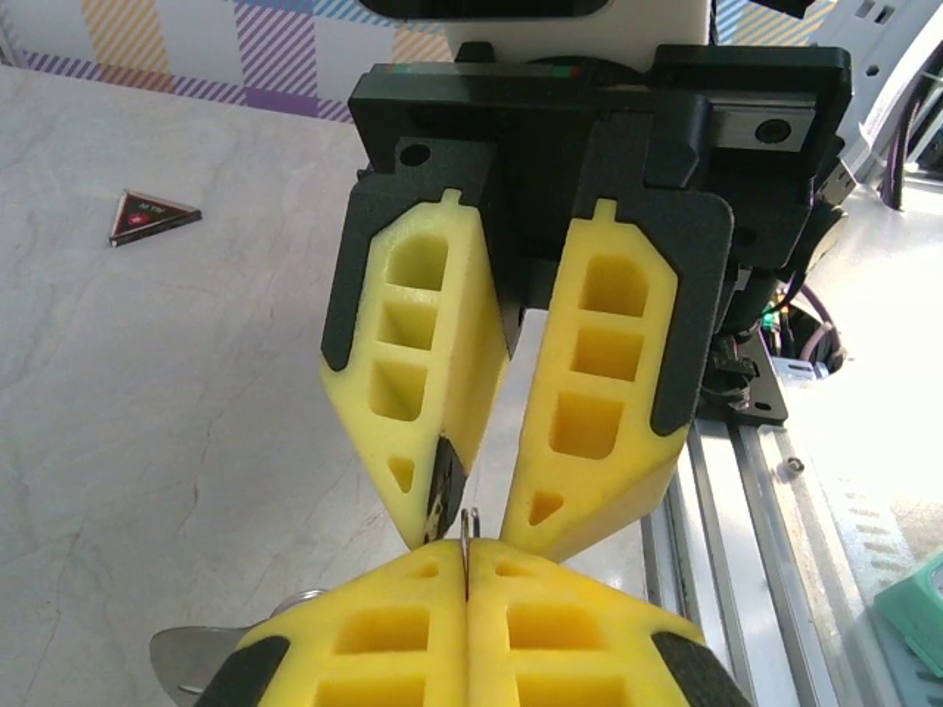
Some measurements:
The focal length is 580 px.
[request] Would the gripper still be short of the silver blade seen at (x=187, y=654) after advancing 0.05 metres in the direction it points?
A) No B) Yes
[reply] B
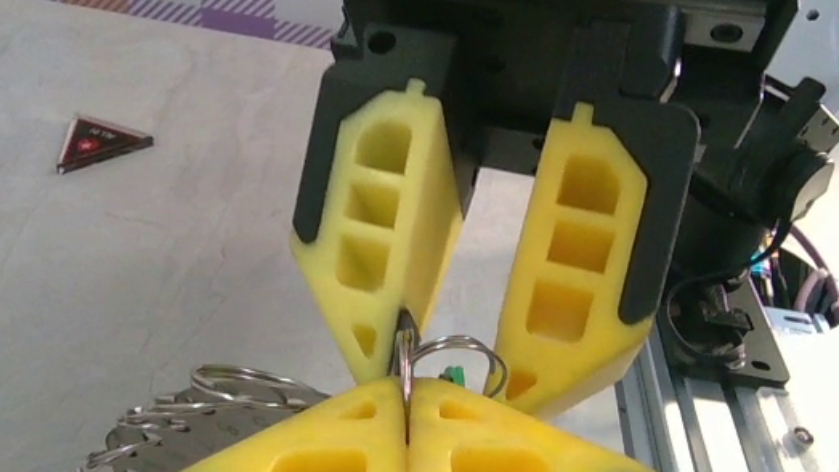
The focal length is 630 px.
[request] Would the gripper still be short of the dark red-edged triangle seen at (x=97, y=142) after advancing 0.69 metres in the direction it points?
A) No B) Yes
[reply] A
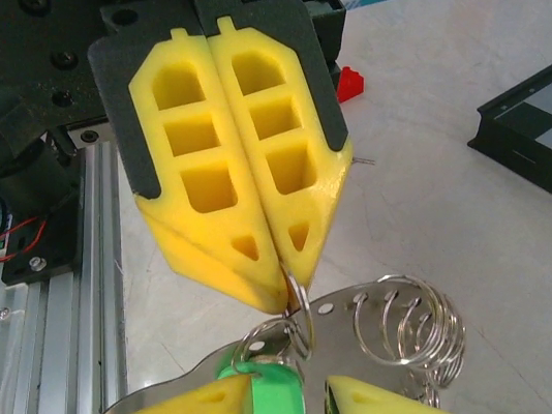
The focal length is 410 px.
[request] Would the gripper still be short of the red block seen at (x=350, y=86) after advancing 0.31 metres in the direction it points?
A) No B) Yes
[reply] B
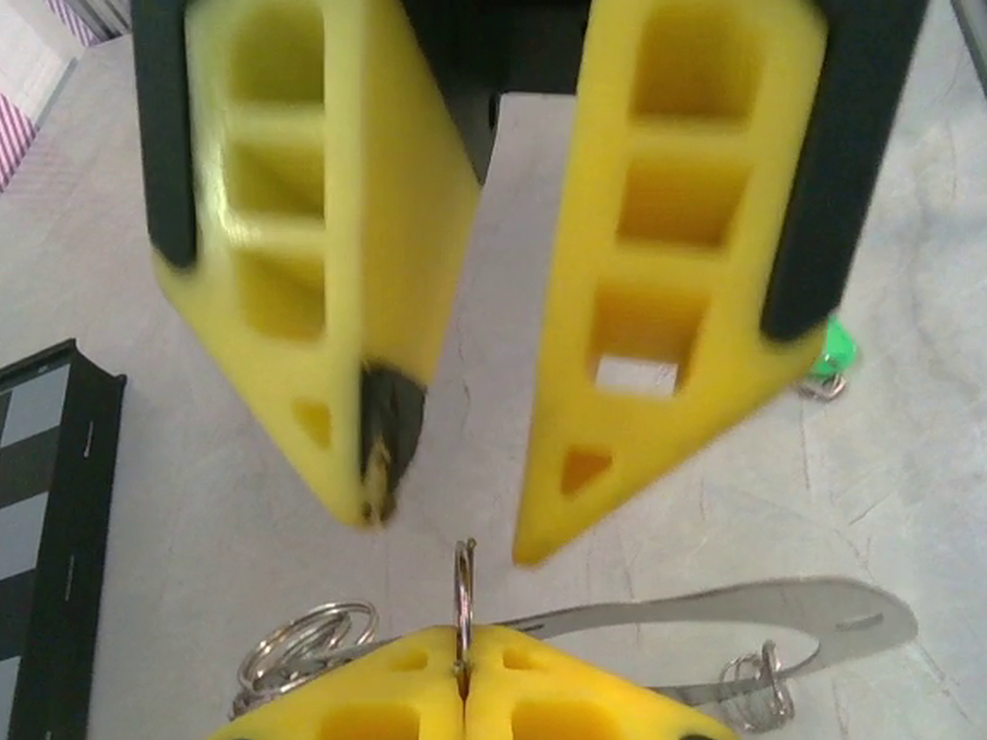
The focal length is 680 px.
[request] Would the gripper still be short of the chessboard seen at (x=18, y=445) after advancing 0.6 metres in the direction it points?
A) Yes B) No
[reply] B
